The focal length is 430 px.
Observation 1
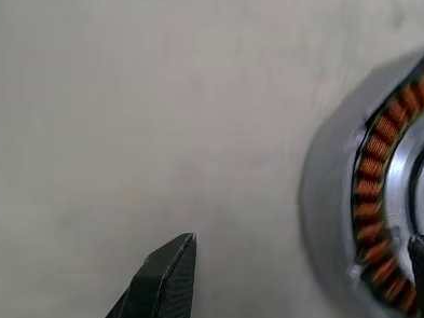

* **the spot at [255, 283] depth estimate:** 4.3 inches
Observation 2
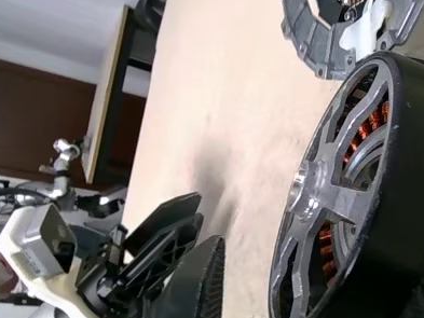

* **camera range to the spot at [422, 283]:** 2.8 inches
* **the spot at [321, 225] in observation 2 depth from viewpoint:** 4.5 inches
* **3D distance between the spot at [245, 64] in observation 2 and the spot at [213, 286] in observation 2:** 11.4 inches
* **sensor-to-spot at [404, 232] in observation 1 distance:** 4.3 inches
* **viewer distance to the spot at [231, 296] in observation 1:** 4.2 inches
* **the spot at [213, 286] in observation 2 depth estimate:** 3.3 inches
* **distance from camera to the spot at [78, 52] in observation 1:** 4.3 inches
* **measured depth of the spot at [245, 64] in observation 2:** 14.0 inches
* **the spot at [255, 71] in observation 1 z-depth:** 4.8 inches
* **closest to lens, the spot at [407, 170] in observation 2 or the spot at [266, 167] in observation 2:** the spot at [407, 170] in observation 2
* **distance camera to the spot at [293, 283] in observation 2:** 4.5 inches
